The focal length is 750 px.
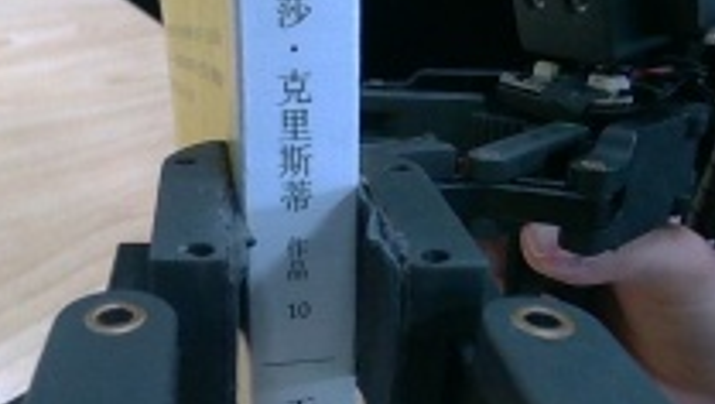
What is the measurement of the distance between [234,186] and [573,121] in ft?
0.451

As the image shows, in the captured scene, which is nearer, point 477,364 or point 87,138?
point 477,364

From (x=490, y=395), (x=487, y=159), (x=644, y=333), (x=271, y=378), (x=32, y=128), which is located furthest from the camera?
(x=32, y=128)

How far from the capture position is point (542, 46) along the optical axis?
0.239 meters

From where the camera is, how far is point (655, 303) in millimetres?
237

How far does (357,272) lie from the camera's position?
9.8cm

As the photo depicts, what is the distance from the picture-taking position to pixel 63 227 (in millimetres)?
311

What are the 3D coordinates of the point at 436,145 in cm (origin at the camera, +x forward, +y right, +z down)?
(18.6, 1.8, -1.4)

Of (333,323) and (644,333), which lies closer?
(333,323)

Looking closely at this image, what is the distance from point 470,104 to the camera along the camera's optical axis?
0.241m

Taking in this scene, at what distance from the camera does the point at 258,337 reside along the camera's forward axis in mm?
97

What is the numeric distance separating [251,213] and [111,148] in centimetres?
31.2

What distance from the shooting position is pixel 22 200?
1.020ft

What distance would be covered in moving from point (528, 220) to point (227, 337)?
115mm

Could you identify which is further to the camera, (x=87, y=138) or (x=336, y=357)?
(x=87, y=138)

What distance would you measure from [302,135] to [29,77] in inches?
14.00

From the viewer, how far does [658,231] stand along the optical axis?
22.1cm

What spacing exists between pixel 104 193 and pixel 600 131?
0.229 m

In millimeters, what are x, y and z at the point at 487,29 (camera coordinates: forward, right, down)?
(1202, 195, -267)

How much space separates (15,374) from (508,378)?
0.713 feet

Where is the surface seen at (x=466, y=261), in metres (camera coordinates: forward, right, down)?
(0.081, 0.011, 0.006)

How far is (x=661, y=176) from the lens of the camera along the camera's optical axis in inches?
8.12

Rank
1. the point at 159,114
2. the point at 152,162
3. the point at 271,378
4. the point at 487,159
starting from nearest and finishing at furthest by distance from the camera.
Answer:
the point at 271,378 < the point at 487,159 < the point at 152,162 < the point at 159,114
